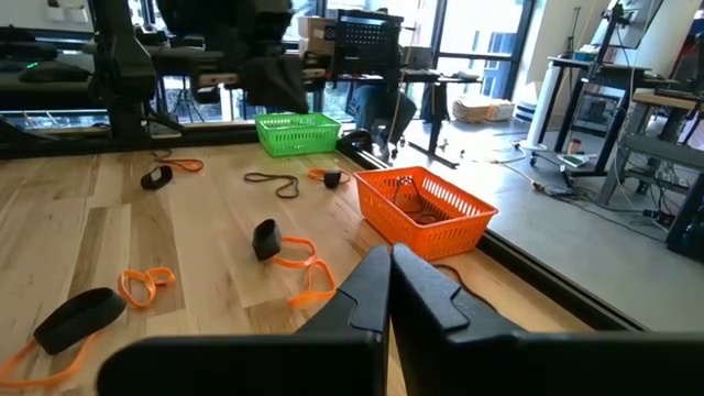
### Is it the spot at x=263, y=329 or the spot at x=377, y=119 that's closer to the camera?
the spot at x=263, y=329

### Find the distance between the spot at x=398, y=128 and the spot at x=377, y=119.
0.20 m

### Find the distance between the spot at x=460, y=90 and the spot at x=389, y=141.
2.60 m

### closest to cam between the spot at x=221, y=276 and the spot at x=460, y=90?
the spot at x=221, y=276

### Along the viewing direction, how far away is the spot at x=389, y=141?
3.06 m

